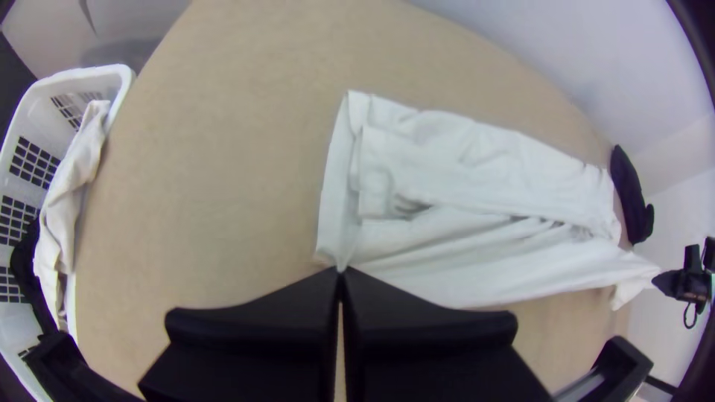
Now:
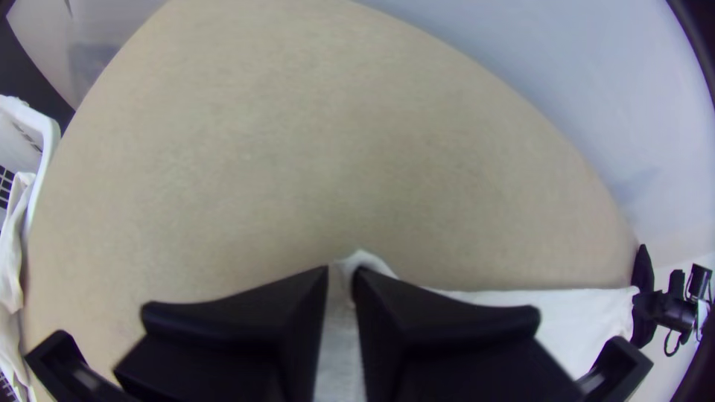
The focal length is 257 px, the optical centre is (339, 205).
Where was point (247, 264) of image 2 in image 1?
[287, 90]
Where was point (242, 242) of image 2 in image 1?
[284, 81]
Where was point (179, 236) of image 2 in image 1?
[247, 84]
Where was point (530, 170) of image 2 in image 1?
[457, 56]
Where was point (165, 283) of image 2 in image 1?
[239, 106]
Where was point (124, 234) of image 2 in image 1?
[210, 91]
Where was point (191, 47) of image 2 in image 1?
[233, 12]
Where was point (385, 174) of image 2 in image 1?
[354, 53]
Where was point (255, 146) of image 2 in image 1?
[284, 46]
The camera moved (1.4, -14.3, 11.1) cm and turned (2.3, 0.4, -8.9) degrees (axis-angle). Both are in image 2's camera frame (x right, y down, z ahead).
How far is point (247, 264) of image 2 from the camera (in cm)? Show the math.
Same point in image 1: (287, 90)
Lens distortion: too large to triangulate
Estimated depth ≈ 12.8 cm
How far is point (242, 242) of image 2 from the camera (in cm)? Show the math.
Same point in image 1: (284, 81)
Lens distortion: too large to triangulate
Estimated depth ≈ 13.0 cm
